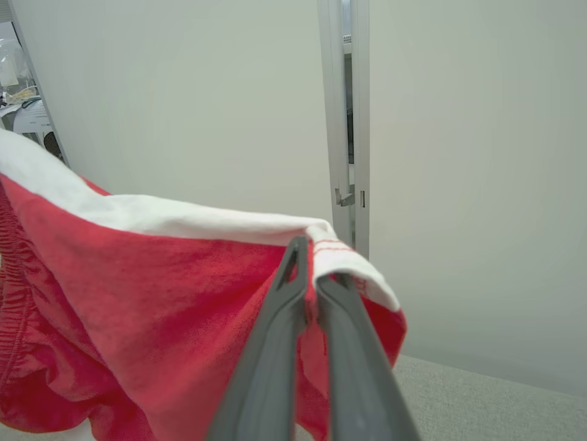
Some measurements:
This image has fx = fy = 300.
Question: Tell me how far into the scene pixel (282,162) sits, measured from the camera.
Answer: 64.6 centimeters

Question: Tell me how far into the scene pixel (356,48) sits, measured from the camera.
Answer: 49.9 centimeters

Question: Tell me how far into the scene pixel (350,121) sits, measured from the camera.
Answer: 55.2 centimeters

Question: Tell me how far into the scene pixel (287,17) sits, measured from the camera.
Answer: 52.7 centimeters

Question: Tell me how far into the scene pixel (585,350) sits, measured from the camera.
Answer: 51.3 centimeters

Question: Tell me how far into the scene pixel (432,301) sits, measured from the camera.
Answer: 61.0 centimeters

